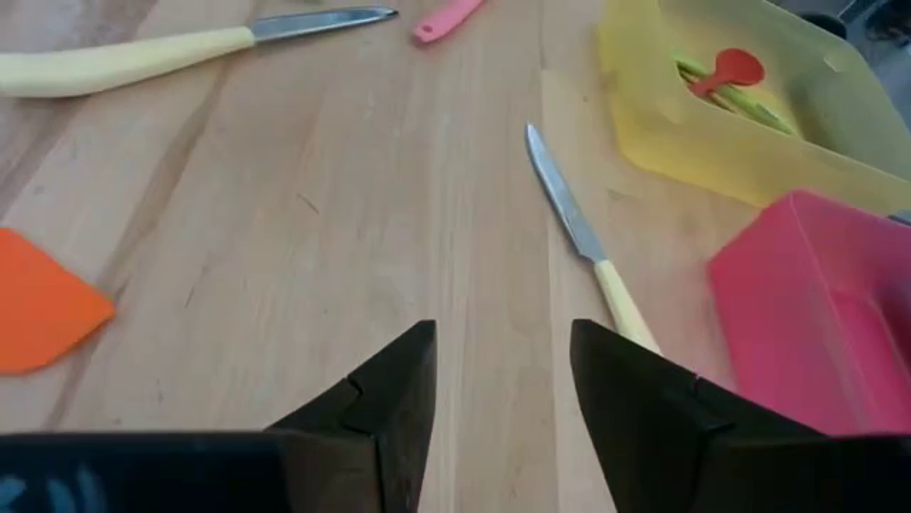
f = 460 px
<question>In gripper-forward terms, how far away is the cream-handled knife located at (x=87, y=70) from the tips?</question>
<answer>5 inches.</answer>
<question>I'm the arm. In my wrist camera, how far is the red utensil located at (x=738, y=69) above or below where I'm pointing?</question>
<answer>3 inches up.</answer>
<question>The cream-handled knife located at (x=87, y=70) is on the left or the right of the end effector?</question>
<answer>Left.</answer>
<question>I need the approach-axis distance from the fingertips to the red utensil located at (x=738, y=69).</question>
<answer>13 inches.</answer>
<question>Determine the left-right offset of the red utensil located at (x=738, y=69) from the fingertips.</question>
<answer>9 inches to the right.</answer>
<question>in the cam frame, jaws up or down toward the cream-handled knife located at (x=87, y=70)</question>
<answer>Up.</answer>
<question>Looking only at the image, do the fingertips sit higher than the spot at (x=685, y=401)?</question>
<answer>Yes.</answer>
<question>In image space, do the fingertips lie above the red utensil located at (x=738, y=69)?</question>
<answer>No.</answer>
